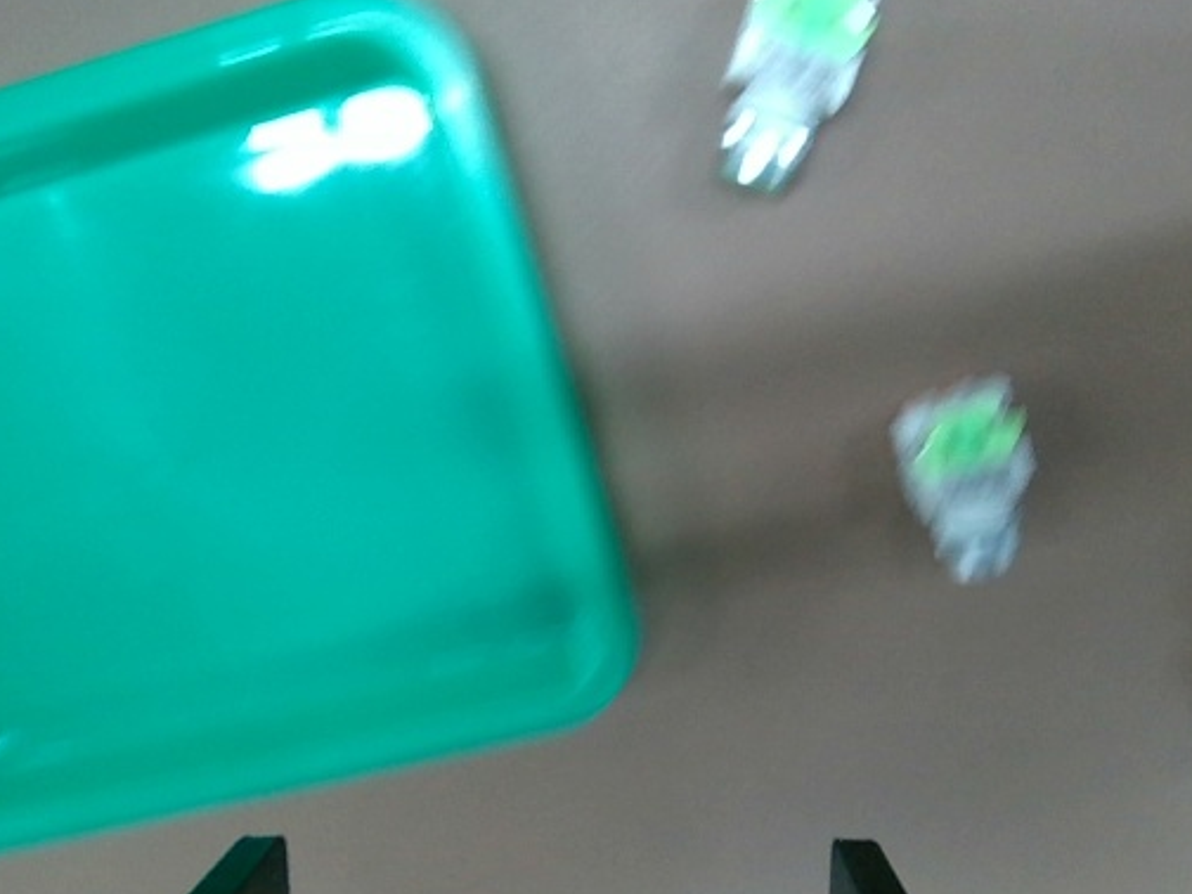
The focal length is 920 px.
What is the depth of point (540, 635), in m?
0.375
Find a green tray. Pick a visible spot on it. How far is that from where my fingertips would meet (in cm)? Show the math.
Where the fingertips would meet: at (562, 858), depth ≈ 16.4 cm
Green tray: at (214, 452), depth ≈ 35.4 cm
Forward = object depth - fingertip depth = 35.4 - 16.4 = 19.0 cm
Right of the fingertips ≈ -14.7 cm
Down from the fingertips ≈ -8.5 cm
Straight-line distance = sqrt(forward^2 + right^2 + down^2) = sqrt(19.0^2 + (-14.7)^2 + (-8.5)^2) = 25.5 cm
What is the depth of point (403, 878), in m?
0.420
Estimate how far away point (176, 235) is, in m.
0.327
